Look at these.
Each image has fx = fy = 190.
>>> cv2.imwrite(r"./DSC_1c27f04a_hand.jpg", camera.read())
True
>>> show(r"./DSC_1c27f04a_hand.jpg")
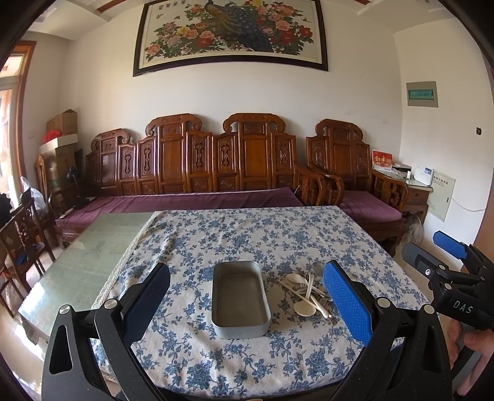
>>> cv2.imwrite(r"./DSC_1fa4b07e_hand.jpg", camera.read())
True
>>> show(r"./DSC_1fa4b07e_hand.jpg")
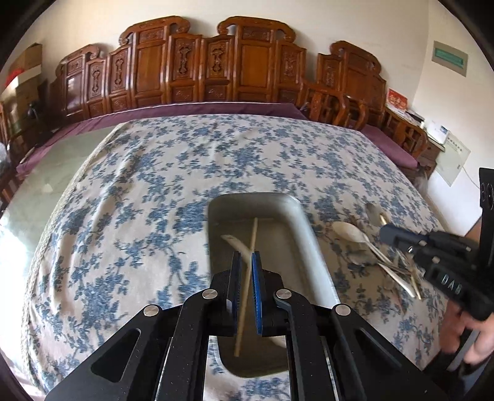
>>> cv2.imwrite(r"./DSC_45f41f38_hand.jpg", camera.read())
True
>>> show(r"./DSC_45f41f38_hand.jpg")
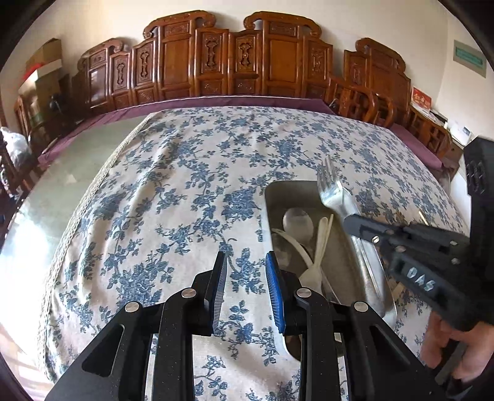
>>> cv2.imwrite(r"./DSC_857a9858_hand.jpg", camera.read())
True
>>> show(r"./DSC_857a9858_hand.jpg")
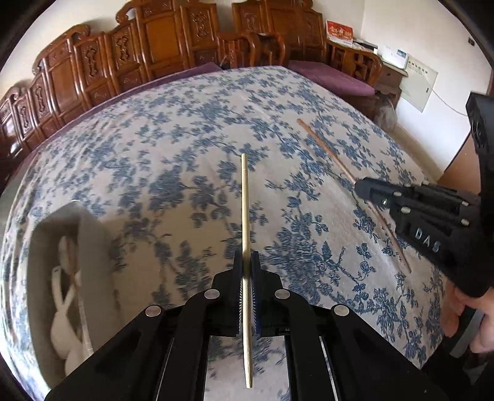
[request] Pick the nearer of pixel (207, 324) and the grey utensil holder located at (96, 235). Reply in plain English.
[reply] Pixel (207, 324) is nearer.
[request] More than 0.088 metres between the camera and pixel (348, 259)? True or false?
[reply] True
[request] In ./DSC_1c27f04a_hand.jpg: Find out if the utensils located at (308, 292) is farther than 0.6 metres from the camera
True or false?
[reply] False
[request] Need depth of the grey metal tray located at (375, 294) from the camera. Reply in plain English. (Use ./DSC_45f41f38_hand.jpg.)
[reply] Somewhere near 0.16 metres.
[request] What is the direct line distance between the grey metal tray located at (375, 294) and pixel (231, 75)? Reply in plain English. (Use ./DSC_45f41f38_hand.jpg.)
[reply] Approximately 1.30 metres.
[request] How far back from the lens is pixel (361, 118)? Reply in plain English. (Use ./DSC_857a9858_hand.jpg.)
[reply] 0.33 metres.
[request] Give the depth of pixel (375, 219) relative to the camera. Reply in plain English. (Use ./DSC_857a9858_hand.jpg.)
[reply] The camera is 0.19 metres from pixel (375, 219).
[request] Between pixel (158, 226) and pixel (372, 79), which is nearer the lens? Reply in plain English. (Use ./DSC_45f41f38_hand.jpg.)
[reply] Pretty sure it's pixel (158, 226).
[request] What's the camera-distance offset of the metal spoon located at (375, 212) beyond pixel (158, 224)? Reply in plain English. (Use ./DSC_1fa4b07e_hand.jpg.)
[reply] 0.07 metres.
